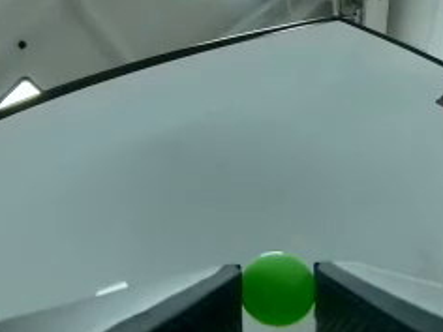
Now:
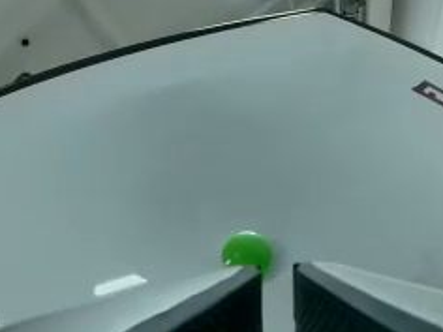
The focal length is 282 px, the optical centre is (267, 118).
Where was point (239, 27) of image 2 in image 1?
[255, 37]
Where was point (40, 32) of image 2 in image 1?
[37, 35]
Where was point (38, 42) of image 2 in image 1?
[35, 44]
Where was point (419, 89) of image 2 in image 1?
[442, 101]
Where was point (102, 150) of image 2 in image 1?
[140, 170]
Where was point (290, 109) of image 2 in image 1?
[321, 124]
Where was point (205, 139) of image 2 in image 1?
[244, 157]
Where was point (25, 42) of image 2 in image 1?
[22, 44]
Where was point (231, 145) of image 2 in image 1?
[271, 163]
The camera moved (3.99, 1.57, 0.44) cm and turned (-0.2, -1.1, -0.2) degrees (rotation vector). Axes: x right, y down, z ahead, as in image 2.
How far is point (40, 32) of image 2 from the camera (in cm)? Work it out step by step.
Match in image 1: (37, 35)
Lens distortion: too large to triangulate
Estimated depth: about 174.8 cm
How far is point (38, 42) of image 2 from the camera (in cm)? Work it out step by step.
Match in image 1: (35, 44)
Lens distortion: too large to triangulate
Estimated depth: about 177.1 cm
